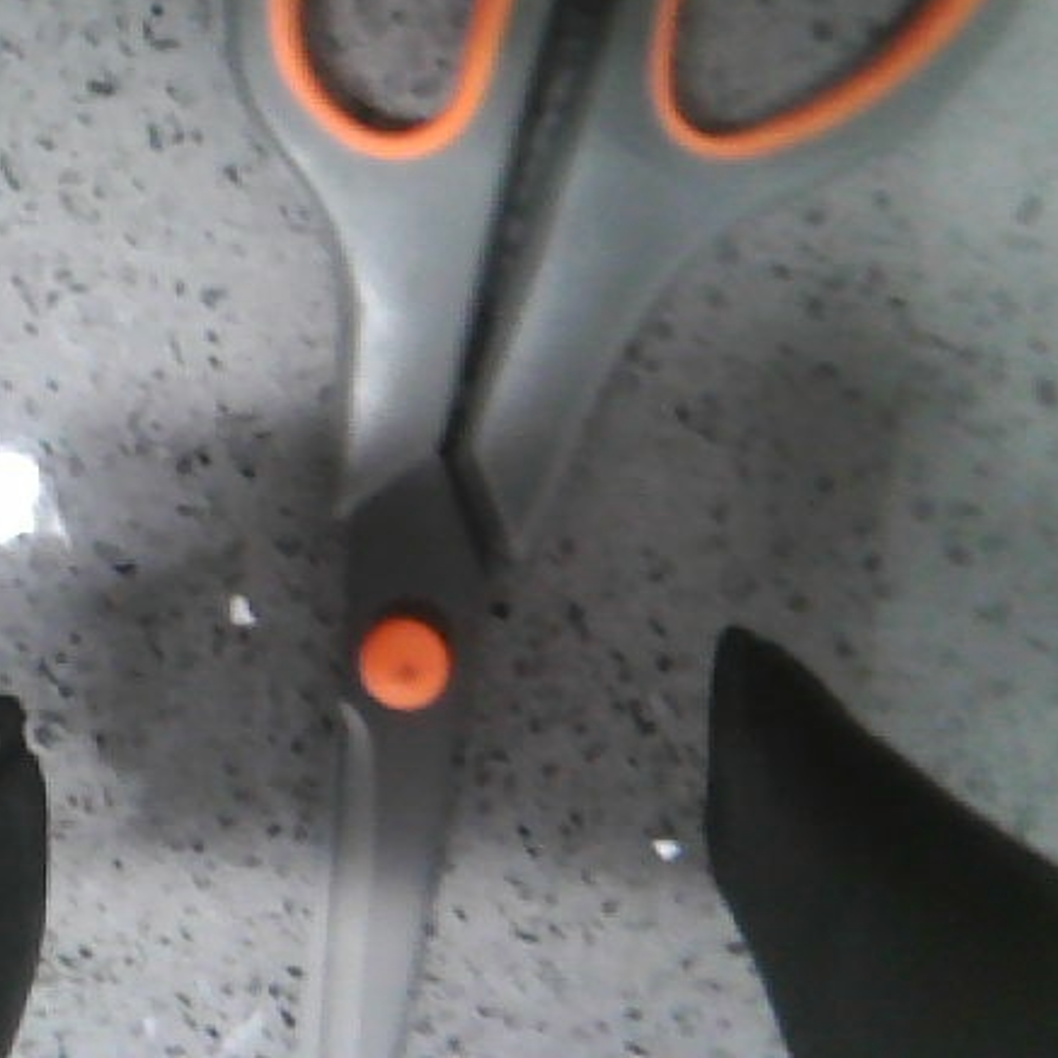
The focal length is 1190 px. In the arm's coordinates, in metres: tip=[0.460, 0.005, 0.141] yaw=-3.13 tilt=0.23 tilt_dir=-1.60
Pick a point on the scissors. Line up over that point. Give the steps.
Scissors: pixel (468, 405)
Going straight down, the gripper lands at: (387, 708)
Error right in the picture ≈ 0.009 m
Error up in the picture ≈ 0.034 m
Picture right, in the arm's axes = (cos(yaw), sin(yaw)) = (cos(-3.13), sin(-3.13)) = (-1.000, -0.012)
Picture up, in the arm's axes = (-sin(yaw), cos(yaw)) = (0.012, -1.000)
Move = error right × picture right + error up × picture up = 0.009 × (-1.000, -0.012) + 0.034 × (0.012, -1.000) = (-0.009, -0.034) m
Goal = tip + move = (0.460, 0.005) + (-0.009, -0.034) = (0.451, -0.029) m
Length of the move = √((-0.009)² + (-0.034)²) = 0.035 m
Lined up before moving (within 0.02 m)? 0.035 ≥ 0.02, so no
